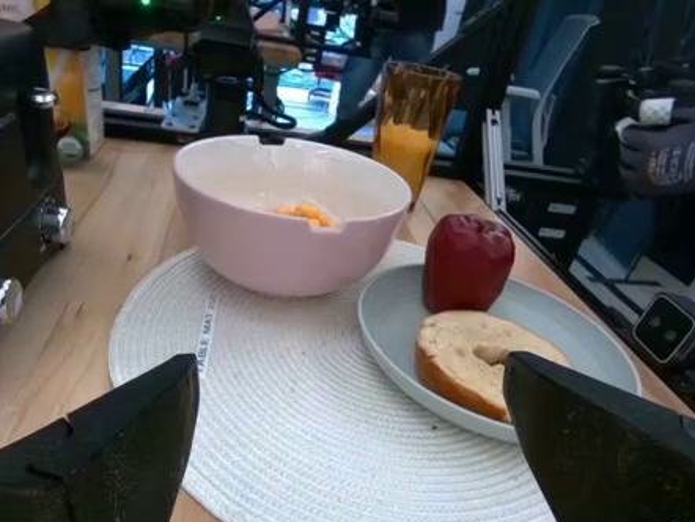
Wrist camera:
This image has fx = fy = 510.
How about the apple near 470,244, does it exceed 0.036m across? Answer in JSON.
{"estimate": true}
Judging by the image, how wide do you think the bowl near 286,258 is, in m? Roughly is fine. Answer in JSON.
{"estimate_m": 0.15}
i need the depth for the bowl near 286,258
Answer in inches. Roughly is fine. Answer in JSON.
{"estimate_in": 13}
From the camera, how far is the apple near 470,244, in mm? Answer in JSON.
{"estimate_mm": 369}
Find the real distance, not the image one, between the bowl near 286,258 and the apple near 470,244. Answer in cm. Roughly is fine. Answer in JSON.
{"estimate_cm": 14}
